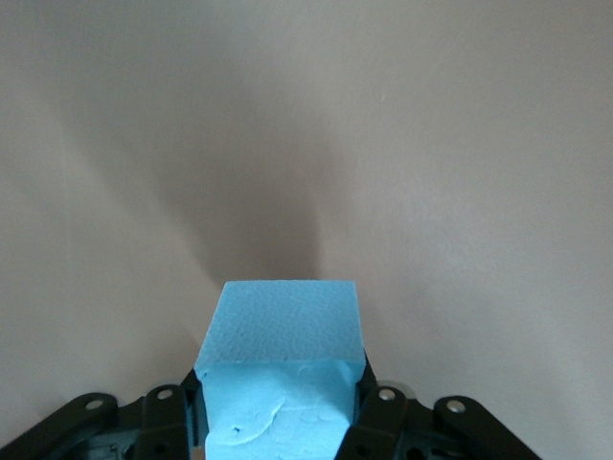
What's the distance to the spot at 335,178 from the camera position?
Around 215 mm.
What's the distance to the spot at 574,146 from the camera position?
Around 204 mm.
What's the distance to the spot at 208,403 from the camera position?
Around 126 mm.
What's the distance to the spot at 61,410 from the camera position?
Around 106 mm.
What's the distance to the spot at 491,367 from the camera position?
Around 250 mm.
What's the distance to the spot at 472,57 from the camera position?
Around 193 mm.
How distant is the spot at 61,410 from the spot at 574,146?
Straight line: 259 mm.
